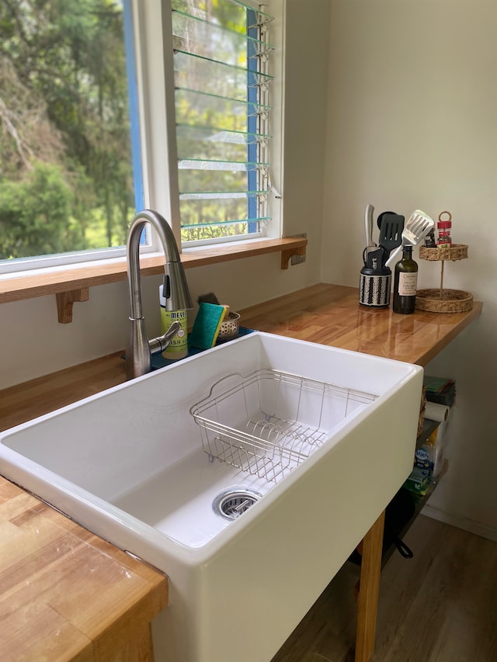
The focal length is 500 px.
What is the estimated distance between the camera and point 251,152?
1794 mm

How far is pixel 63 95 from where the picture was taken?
3260 mm

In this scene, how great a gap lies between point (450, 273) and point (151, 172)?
1089mm

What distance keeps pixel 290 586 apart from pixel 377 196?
1.53 m

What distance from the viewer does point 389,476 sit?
1.03 m

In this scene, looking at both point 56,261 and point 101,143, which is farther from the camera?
point 101,143

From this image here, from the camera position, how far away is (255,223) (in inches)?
73.1

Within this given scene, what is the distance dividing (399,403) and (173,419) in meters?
0.47

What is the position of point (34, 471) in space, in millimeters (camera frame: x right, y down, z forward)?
(-303, 199, 704)

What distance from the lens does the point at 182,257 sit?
1402mm

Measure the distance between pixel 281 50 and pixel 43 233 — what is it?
2.45 m

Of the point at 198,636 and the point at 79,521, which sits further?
the point at 79,521

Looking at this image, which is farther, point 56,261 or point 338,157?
point 338,157

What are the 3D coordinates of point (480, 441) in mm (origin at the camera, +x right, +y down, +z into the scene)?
(870, 417, 1867)

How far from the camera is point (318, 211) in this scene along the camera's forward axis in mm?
1997

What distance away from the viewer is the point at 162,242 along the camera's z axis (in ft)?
3.11

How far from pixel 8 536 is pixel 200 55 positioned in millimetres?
1385

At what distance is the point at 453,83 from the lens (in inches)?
65.0

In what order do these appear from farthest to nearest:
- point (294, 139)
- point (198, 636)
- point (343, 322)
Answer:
point (294, 139), point (343, 322), point (198, 636)

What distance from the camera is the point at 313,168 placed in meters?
1.92

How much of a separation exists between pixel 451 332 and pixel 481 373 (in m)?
0.49

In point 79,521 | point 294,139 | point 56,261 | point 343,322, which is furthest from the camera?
point 294,139

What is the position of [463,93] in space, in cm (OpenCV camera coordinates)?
(71, -78, 164)
